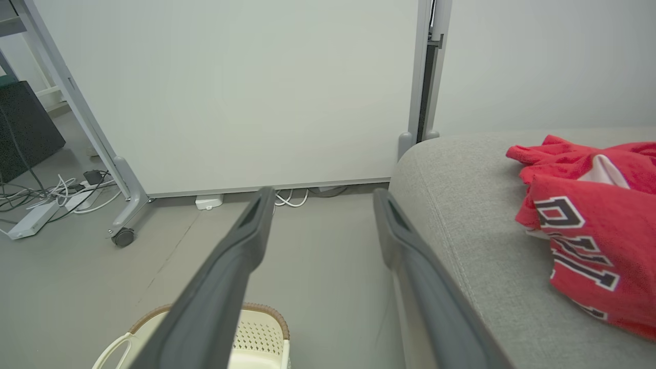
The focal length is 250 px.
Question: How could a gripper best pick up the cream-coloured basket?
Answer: Grasp it by its rim or handle

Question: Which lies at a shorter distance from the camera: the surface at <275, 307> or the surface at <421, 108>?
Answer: Comparing the surface at <275, 307> with the surface at <421, 108>, the nearer to the camera is the surface at <275, 307>.

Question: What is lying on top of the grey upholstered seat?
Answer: A piece of red fabric with white lettering is lying on the seat.

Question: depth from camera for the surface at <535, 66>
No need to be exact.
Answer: In this image, the depth of the surface at <535, 66> is roughly 65 cm.

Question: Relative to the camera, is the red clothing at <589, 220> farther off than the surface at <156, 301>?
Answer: No.

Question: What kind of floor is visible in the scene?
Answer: A smooth grey floor

